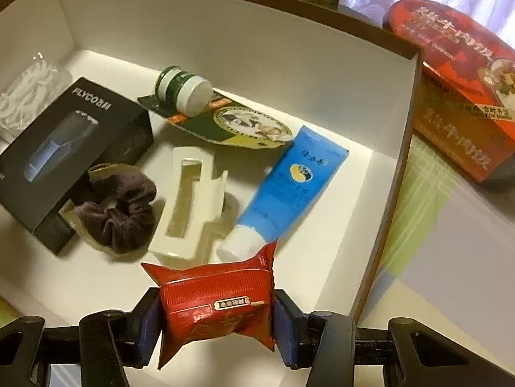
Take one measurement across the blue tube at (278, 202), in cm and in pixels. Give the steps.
Actual size: about 3.6 cm
Endpoints: (258, 188), (300, 217)
Size in pixels = sqrt((300 - 258)^2 + (217 - 188)^2) = 51 px
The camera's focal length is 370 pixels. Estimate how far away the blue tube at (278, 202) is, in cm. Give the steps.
Distance = focal length * actual size / size in pixels = 370 * 3.6 / 51 = 26.1 cm
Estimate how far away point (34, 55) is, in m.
0.32
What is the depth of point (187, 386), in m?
0.22
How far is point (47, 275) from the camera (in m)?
0.25
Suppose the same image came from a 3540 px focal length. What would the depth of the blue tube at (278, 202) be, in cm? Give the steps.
Distance = focal length * actual size / size in pixels = 3540 * 3.6 / 51 = 249.9 cm
